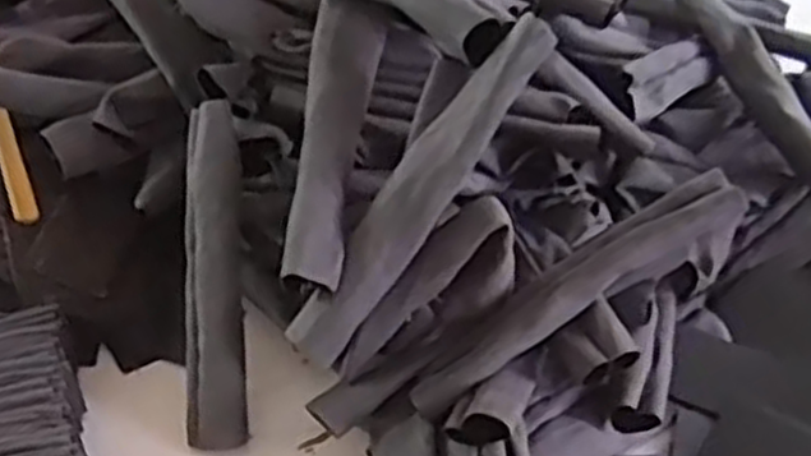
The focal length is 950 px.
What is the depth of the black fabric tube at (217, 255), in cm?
52.5
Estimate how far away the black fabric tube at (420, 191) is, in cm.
45.1
